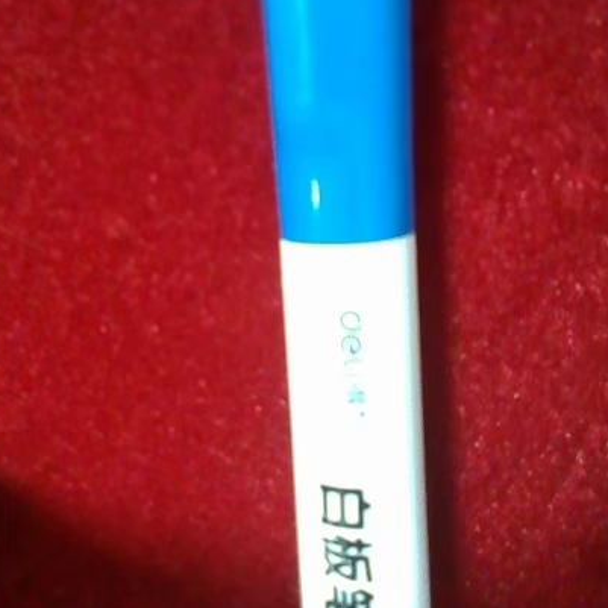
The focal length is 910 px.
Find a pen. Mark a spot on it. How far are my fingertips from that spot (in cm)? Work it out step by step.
Where the fingertips would meet: pixel (279, 527), depth ≈ 12.0 cm
Pen: pixel (335, 12), depth ≈ 9.4 cm
Forward = object depth − fingertip depth = 9.4 − 12.0 = -2.6 cm
Right of the fingertips ≈ 0.5 cm
Down from the fingertips ≈ -5.9 cm
Distance = √(forward² + right² + down²) = √((-2.6)² + 0.5² + (-5.9)²) = 6.5 cm
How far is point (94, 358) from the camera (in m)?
0.123
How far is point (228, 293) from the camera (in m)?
0.121
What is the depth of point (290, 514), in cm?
12.7
